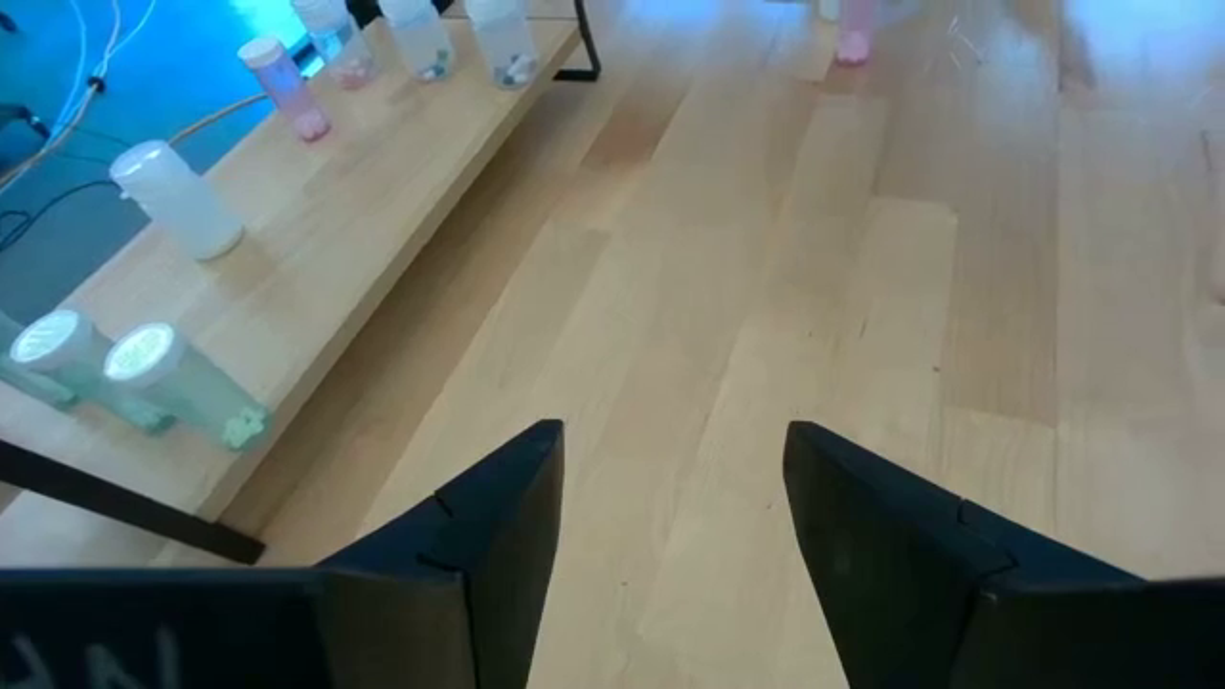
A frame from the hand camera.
| the white bottle at 155,178 - width | 3.4 cm |
| width of the small pale bottle at 155,366 | 2.7 cm |
| the small pale bottle at 155,366 overall length | 6.7 cm |
| range the white cap at 52,343 to the white bottle at 155,178 | 12.1 cm |
